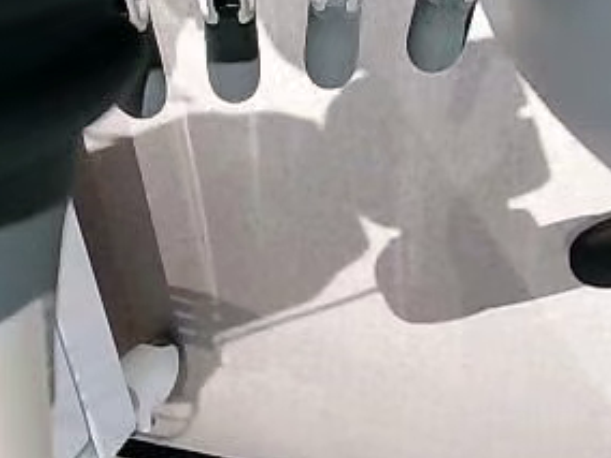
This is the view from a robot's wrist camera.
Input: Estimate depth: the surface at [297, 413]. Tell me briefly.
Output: About 92.0 centimeters from the camera.
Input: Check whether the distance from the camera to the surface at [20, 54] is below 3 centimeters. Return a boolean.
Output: false
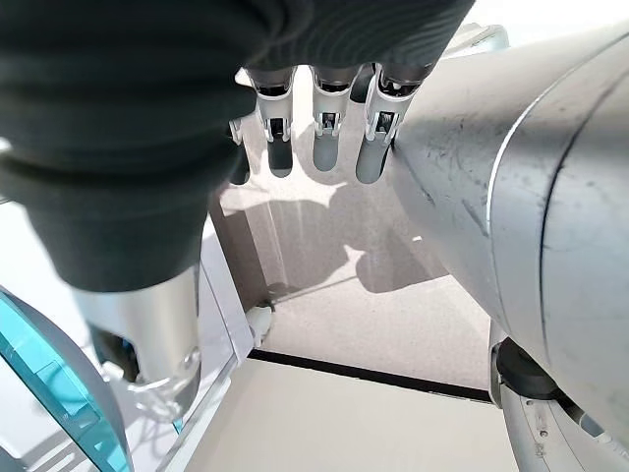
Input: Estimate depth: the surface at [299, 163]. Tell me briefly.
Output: About 71.6 centimeters from the camera.
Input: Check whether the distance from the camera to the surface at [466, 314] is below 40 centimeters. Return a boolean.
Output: false
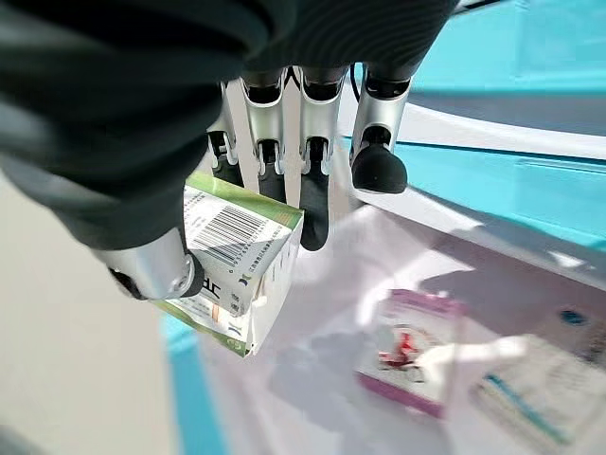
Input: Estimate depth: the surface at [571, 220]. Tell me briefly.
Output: About 16.7 centimeters from the camera.
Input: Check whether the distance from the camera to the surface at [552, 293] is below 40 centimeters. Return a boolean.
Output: true
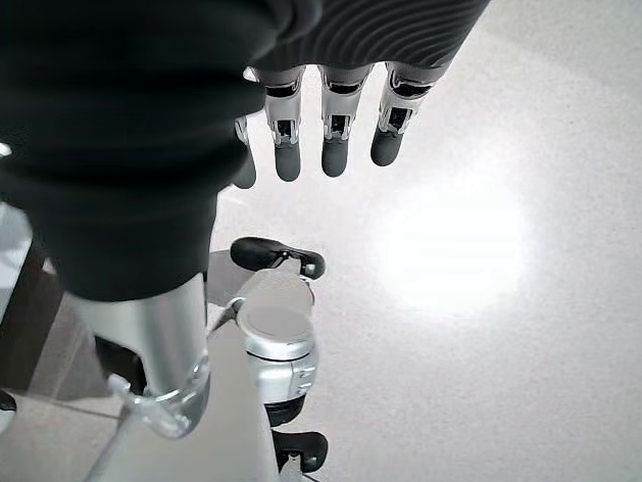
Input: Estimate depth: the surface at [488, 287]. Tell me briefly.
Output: About 62.5 centimeters from the camera.
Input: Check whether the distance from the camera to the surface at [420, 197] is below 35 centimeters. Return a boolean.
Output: false
